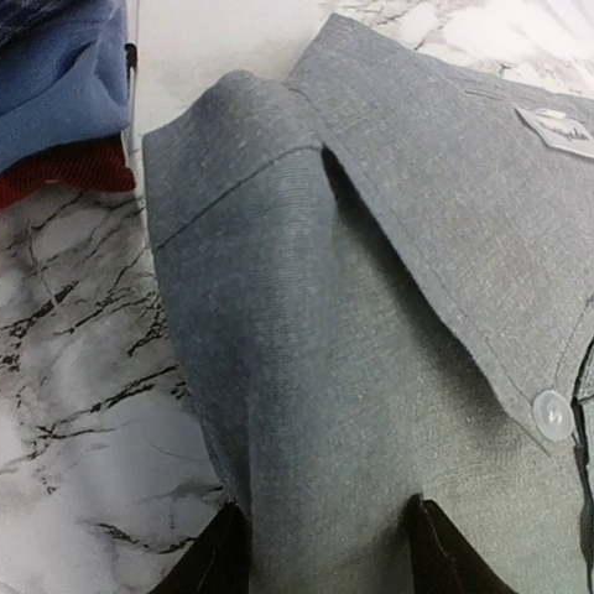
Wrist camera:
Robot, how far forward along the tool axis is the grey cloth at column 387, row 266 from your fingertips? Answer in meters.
0.032

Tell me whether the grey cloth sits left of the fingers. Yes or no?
no

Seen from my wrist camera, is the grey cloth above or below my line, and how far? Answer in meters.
up by 0.054

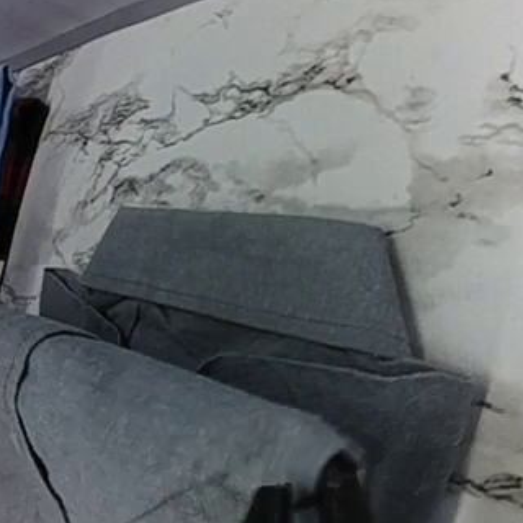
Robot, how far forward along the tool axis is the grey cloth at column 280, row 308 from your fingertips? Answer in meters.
0.104

